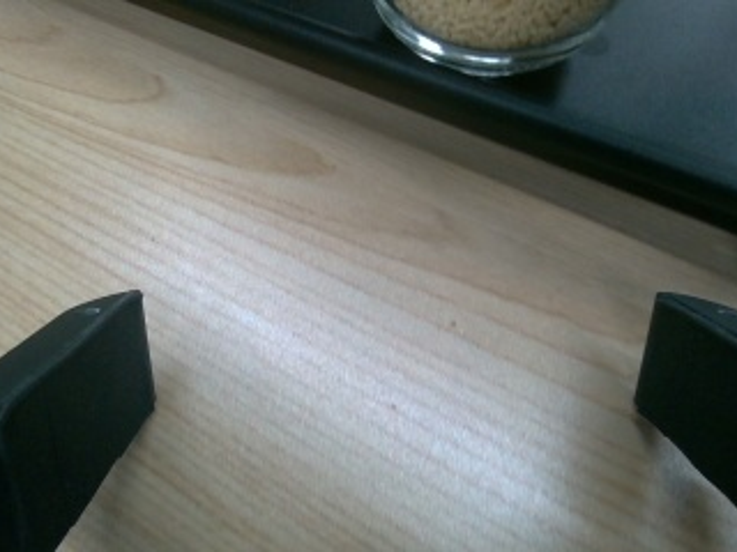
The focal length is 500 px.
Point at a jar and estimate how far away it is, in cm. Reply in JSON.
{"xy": [487, 37], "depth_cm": 10.5}
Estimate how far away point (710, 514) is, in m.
0.09
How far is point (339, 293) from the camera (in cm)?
10.6
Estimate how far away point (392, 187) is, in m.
0.12
